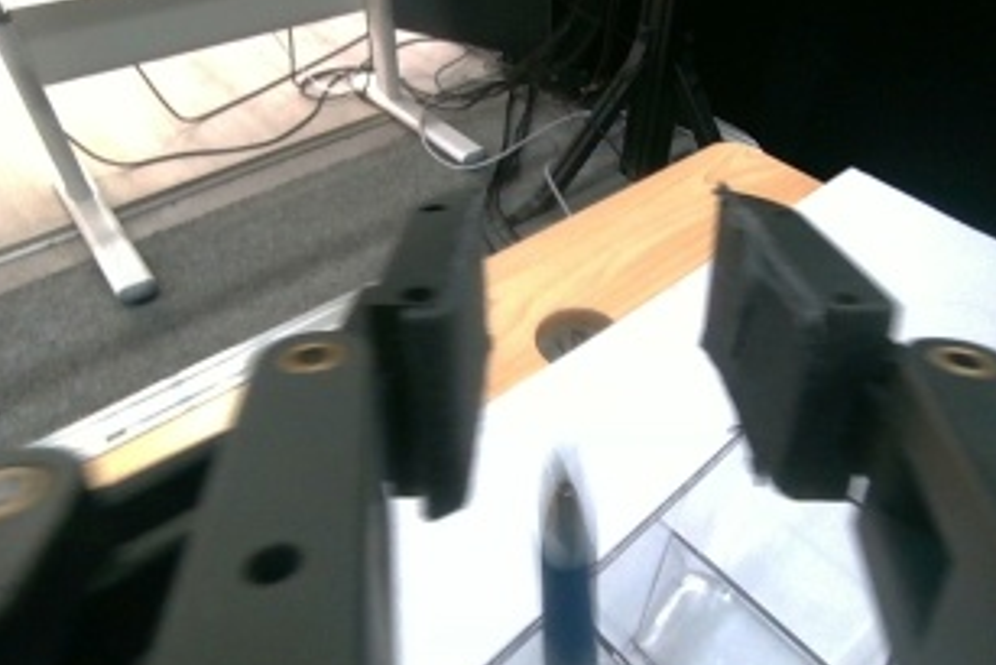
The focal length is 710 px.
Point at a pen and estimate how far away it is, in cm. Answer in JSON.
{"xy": [569, 595], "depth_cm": 14.2}
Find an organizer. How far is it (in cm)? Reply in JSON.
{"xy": [741, 579], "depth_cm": 27.0}
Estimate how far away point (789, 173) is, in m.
0.528
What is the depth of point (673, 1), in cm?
133.8
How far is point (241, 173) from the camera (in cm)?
163.5
